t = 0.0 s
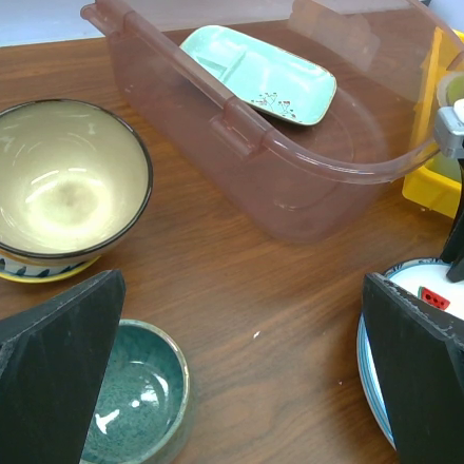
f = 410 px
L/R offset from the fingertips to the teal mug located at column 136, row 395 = Left: 9.2 centimetres.
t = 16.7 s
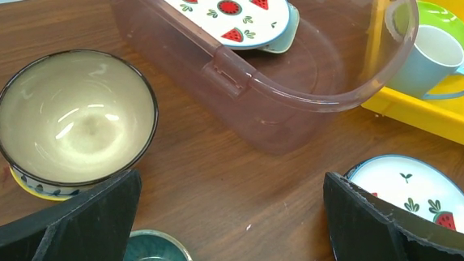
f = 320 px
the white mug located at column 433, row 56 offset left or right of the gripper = Right: 28.0 centimetres.
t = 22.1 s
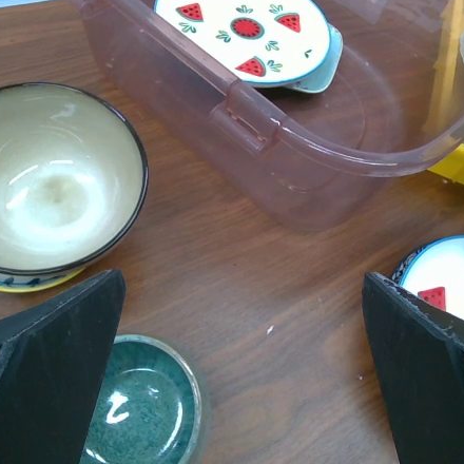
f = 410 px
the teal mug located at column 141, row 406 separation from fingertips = 20.6 centimetres.
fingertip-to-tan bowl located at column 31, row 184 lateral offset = Left: 15.7 centimetres.
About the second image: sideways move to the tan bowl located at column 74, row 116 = Left: 16.3 centimetres.
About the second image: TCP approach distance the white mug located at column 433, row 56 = 29.8 centimetres.
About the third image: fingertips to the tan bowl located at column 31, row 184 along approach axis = 13.0 centimetres.
